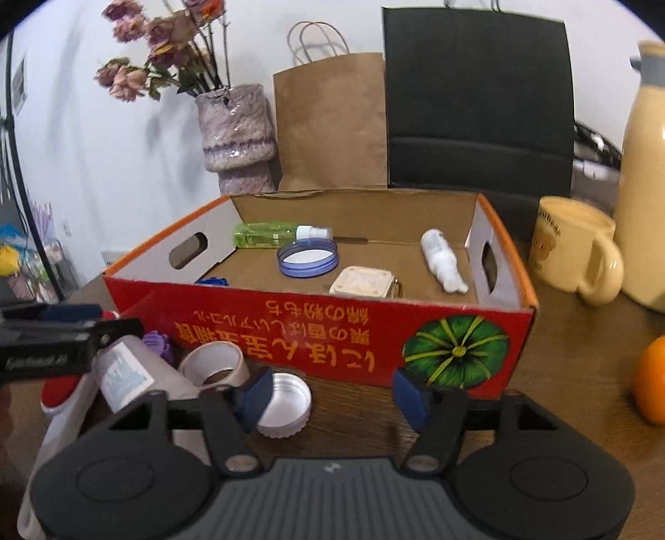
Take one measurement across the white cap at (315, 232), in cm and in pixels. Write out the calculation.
Physical span ≈ 4.4 cm
Opposite edges: (296, 232), (332, 232)
Apparent span = 332 - 296 = 36 px
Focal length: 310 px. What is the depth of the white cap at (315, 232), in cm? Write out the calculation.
Depth = focal length × physical span / apparent span = 310 × 4.4 / 36 = 37.9 cm
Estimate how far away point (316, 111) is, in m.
0.423
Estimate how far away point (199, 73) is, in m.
0.383
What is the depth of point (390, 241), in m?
0.369
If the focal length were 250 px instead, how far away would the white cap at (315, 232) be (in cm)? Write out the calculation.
Depth = focal length × physical span / apparent span = 250 × 4.4 / 36 = 30.6 cm
